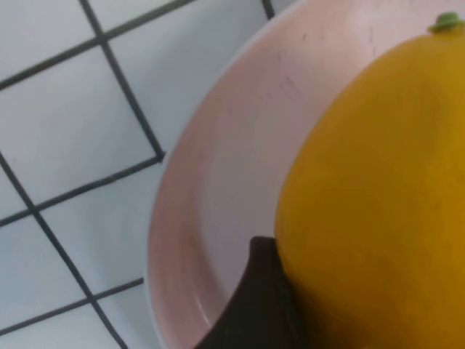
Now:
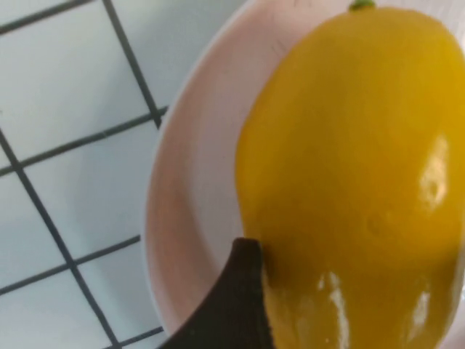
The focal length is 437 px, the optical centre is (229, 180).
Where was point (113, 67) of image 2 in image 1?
[116, 113]
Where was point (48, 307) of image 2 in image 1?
[74, 336]
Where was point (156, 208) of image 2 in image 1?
[160, 257]
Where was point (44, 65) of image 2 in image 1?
[49, 114]
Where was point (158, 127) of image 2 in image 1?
[165, 169]
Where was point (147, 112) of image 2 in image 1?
[153, 155]
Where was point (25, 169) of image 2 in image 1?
[41, 212]
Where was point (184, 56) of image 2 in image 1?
[186, 97]
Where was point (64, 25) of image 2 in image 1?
[64, 74]
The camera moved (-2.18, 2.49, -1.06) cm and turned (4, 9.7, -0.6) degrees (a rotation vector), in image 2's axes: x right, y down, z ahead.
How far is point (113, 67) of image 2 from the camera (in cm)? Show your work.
Same point in image 1: (116, 113)
Lens distortion: small
Corrected for the turn = (116, 113) rotated by (-4, -9.7, 0.6) degrees = (35, 139)
Shift in x = 35 - 113 = -78 px
Pixels from centre = 35 - 229 = -194 px
Depth = (focal length × move right - pixels from centre × move ahead) / shift = (437 × (-2.18) - (-194) × (-1.06)) / (-78) = (-952.66 - 205.64) / (-78) = -1158.3 / (-78) = 14.8 cm
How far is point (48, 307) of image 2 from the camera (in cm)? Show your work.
Same point in image 1: (74, 336)
Lens distortion: small
Corrected for the turn = (74, 336) rotated by (-4, -9.7, 0.6) degrees = (-24, 384)
Shift in y = 384 - 307 = 77 px
Pixels from centre = 384 - 180 = 204 px
Depth = (focal length × move down - pixels from centre × move ahead) / shift = (437 × 2.49 - 204 × (-1.06)) / 77 = (1088.13 - (-216.24)) / 77 = 1304.37 / 77 = 16.9 cm
